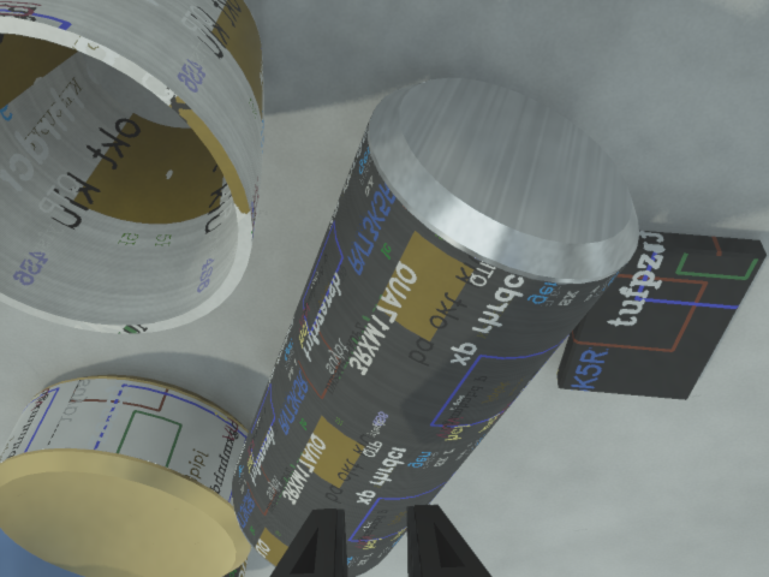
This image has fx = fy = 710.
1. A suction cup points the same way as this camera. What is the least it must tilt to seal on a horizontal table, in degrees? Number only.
44
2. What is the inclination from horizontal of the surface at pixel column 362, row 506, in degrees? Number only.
3
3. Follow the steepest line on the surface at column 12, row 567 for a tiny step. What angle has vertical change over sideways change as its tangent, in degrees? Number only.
90
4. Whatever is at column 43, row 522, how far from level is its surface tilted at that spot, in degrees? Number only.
0
